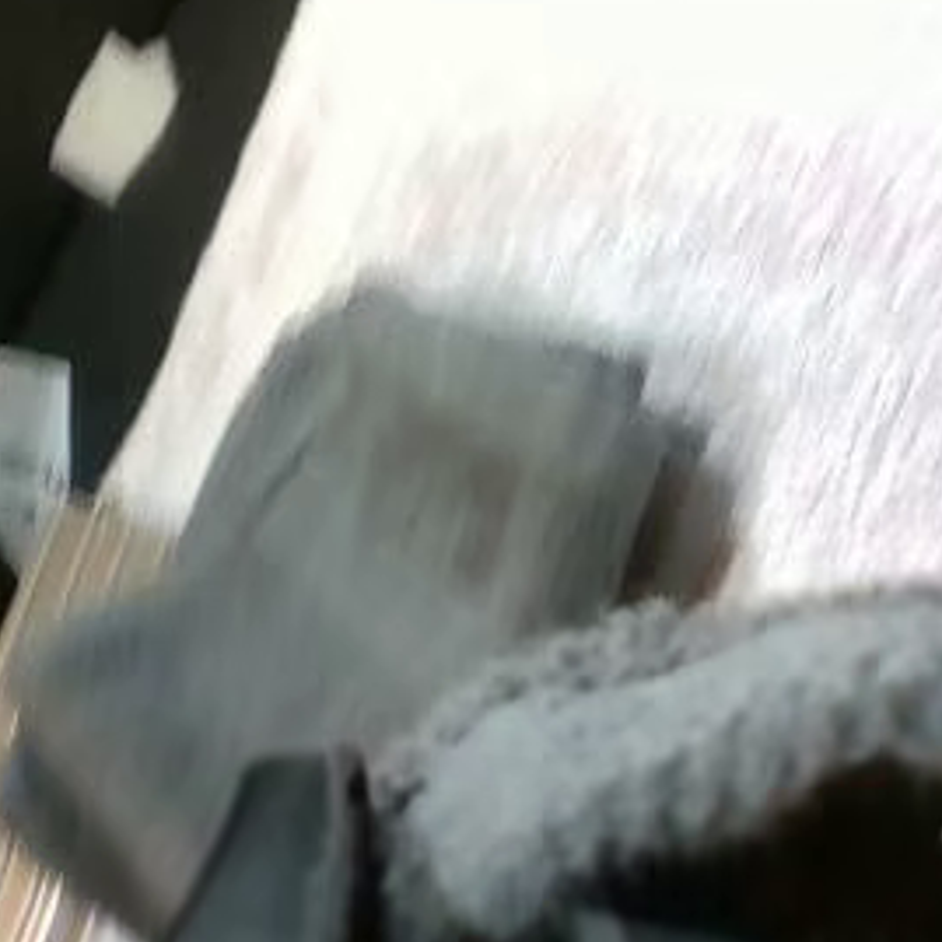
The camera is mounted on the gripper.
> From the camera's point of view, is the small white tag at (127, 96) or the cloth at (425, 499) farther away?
small white tag
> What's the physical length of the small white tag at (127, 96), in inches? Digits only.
3
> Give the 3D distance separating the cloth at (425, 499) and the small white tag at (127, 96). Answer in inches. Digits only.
29
